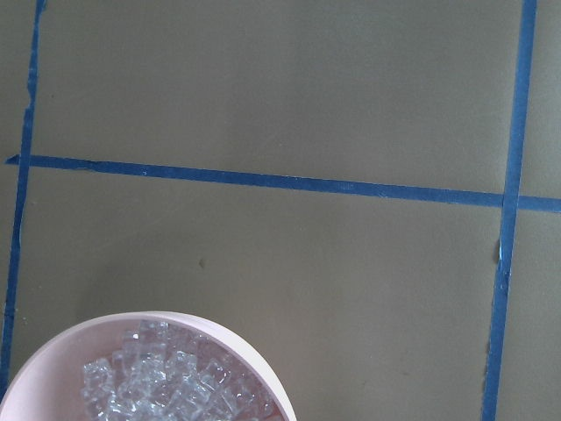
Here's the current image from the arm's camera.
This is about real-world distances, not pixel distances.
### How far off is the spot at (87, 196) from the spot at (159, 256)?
~3.3 in

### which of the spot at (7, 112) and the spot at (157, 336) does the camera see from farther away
the spot at (7, 112)

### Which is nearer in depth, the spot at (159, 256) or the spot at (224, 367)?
the spot at (224, 367)

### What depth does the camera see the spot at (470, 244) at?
~12.1 in

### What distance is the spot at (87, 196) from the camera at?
~13.8 in

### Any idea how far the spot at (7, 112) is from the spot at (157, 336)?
~9.7 in

